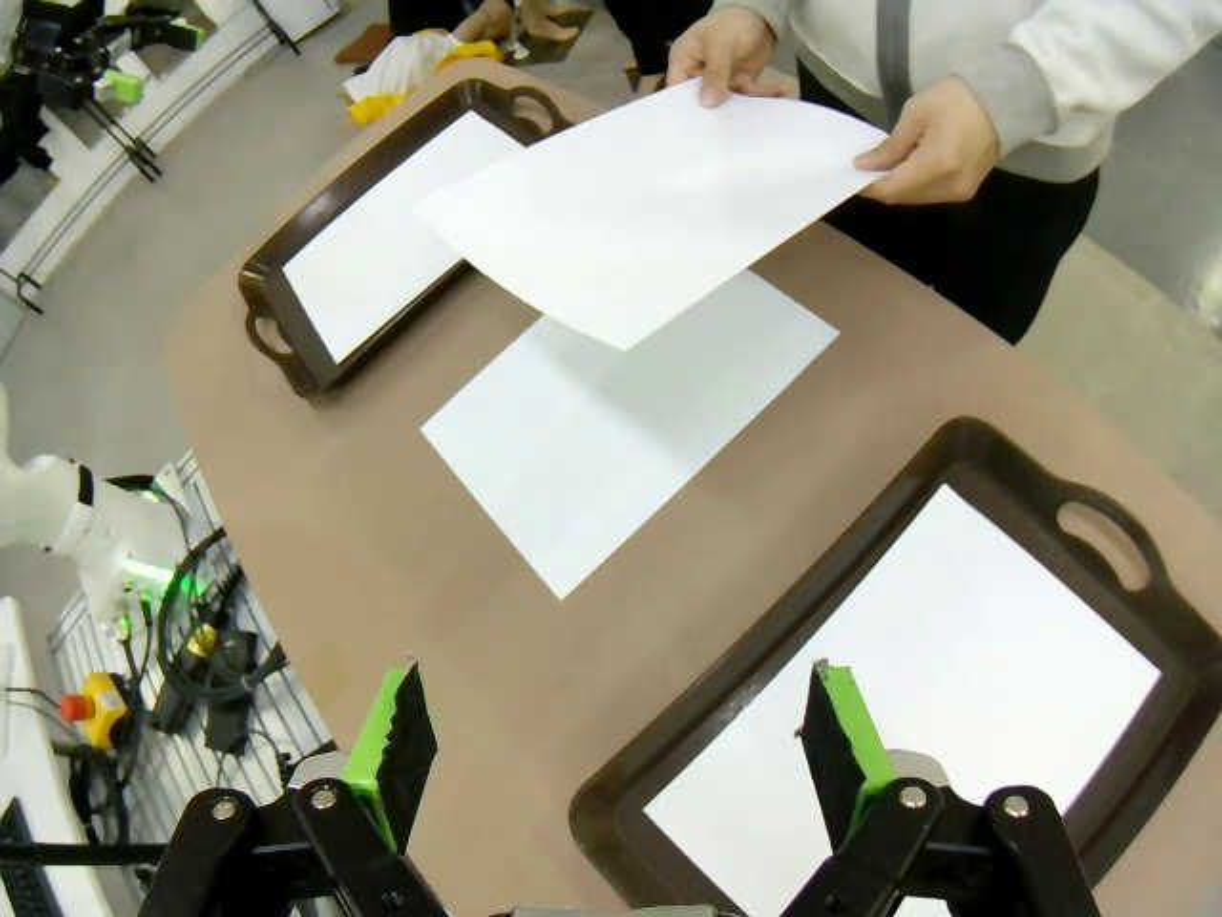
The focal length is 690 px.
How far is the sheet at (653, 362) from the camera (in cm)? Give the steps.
Physical size ≈ 29.1 cm
Endpoints: (489, 515), (748, 274)
Size in pixels = √((748 − 489)² + (515 − 274)²) = 354 px
Depth = focal length × physical size ÷ size in pixels = 690 × 29.1 ÷ 354 = 56.7 cm
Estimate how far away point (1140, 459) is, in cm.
40.6
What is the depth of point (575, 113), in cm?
68.5
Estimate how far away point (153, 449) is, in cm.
192.5
